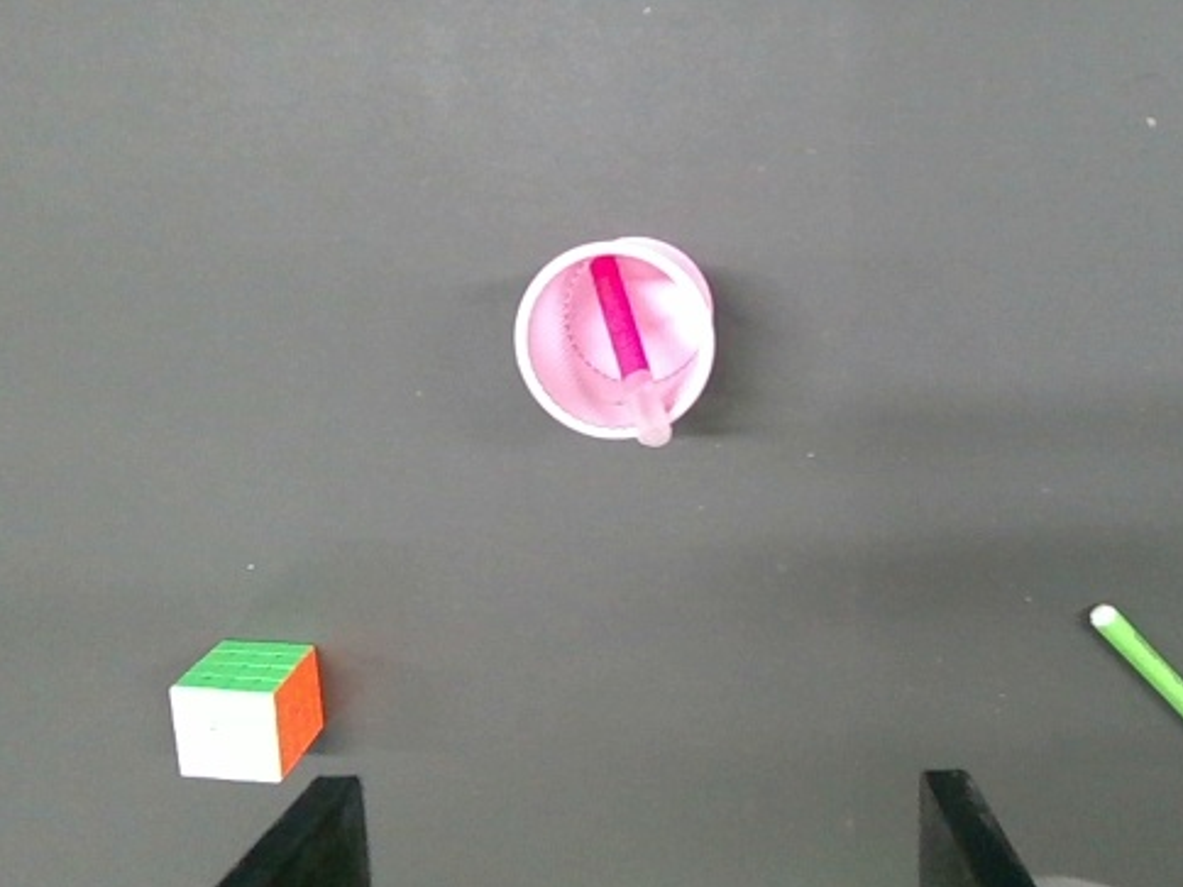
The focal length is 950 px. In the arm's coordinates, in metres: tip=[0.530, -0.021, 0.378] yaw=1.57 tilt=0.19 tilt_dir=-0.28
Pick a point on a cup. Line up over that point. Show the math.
Cup: pixel (560, 370)
Spot straight below the gripper: (723, 404)
Gap right in the image ≈ -0.080 m
Gap up in the image ≈ 0.030 m
Image right, in the arm's axes = (cos(yaw), sin(yaw)) = (cos(1.57), sin(1.57)) = (0.001, 1.000)
Image up, in the arm's axes = (-sin(yaw), cos(yaw)) = (-1.000, 0.001)
Move = gap right · image right + gap up · image up = -0.080 · (0.001, 1.000) + 0.030 · (-1.000, 0.001) = (-0.030, -0.080) m
Target = tip + move = (0.530, -0.021) + (-0.030, -0.080) = (0.500, -0.101) m
Distance to move = √((-0.030)² + (-0.080)²) = 0.085 m
Lined up to begin with (within 0.02 m)? 0.085 ≥ 0.02, so no
